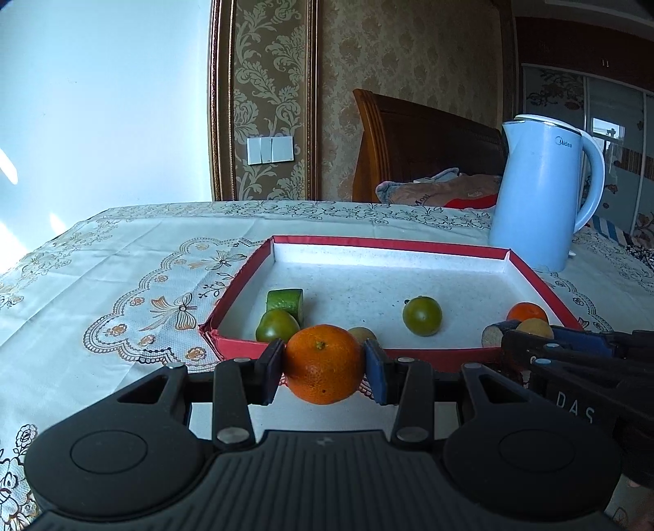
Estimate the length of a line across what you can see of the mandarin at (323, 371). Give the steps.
Physical span ≈ 3.9 cm
Endpoints: (321, 405), (326, 324)
Span in the image = √((326 − 321)² + (405 − 324)²) = 81 px
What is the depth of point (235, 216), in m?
0.572
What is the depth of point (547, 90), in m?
2.325
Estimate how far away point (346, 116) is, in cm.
117.4
